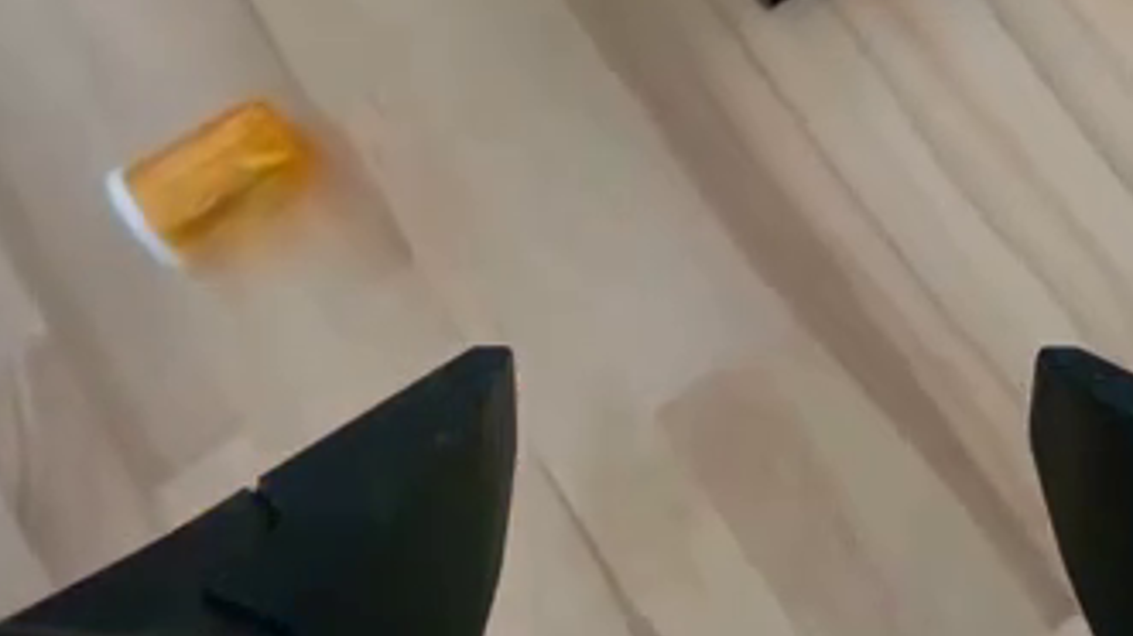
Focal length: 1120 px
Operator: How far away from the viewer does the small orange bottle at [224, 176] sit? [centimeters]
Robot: 42.7cm.
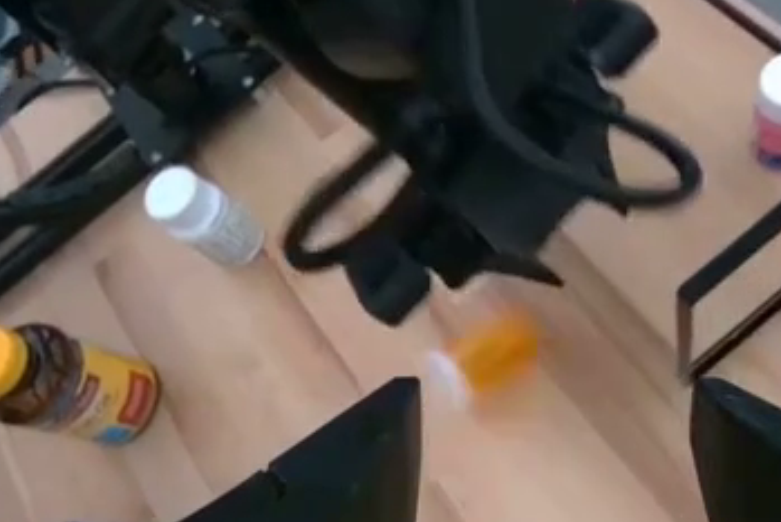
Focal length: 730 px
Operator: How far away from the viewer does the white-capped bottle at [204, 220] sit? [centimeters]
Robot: 54.7cm.
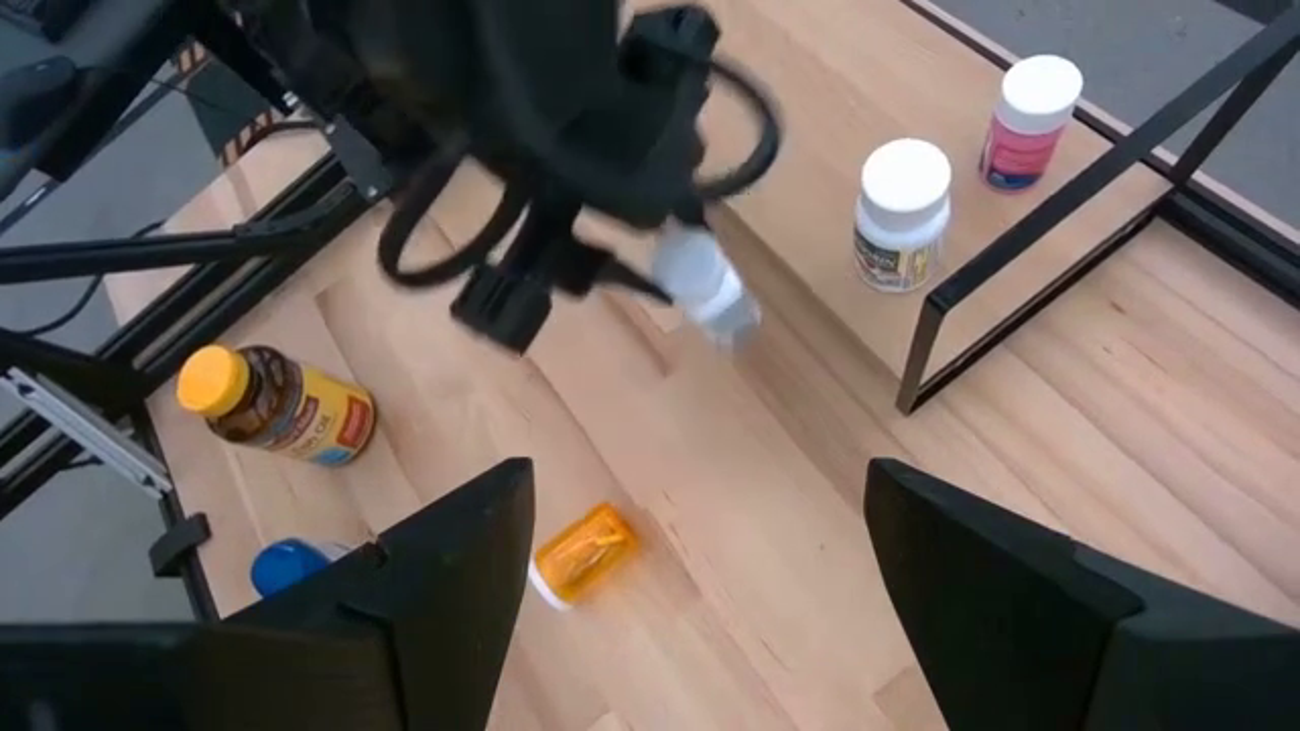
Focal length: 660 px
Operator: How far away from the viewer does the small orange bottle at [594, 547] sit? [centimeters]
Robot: 43.1cm.
